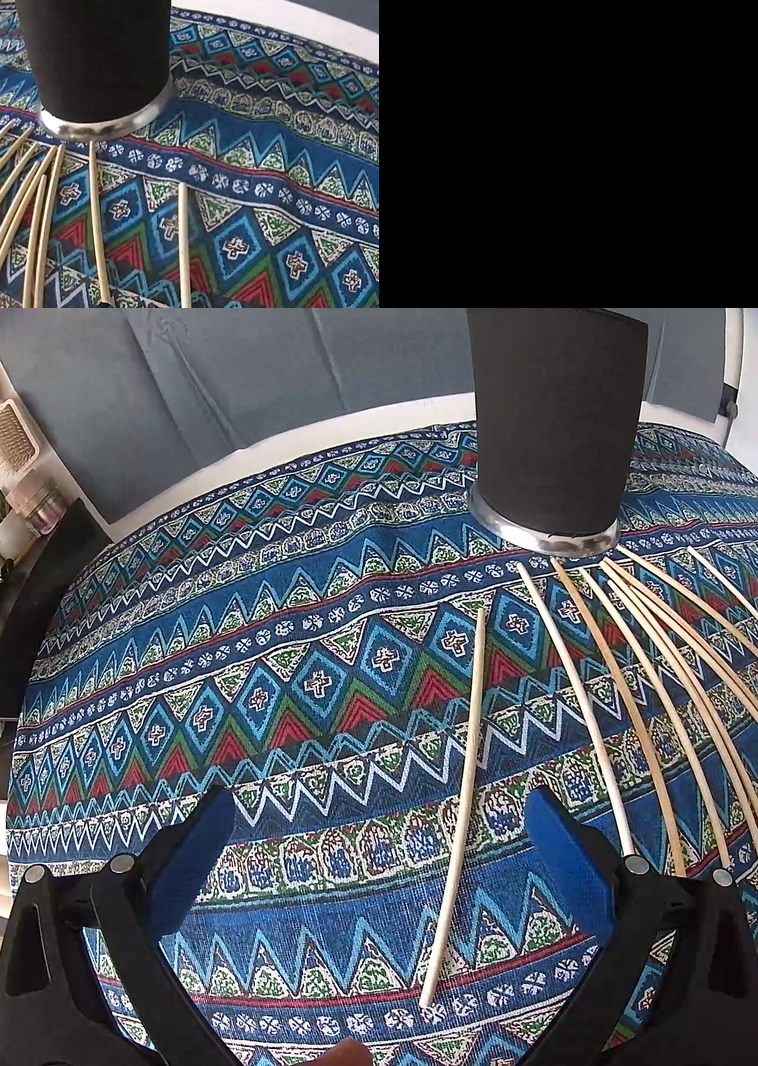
* **farther target (the cup at (96, 7), point (215, 55)):** Point (215, 55)
* **camera range to point (346, 286):** 15.1 cm
* **point (254, 108) depth:** 24.7 cm
* **camera depth of point (11, 167):** 20.3 cm
* **range to point (253, 187):** 19.5 cm
* **range to point (208, 48):** 30.9 cm
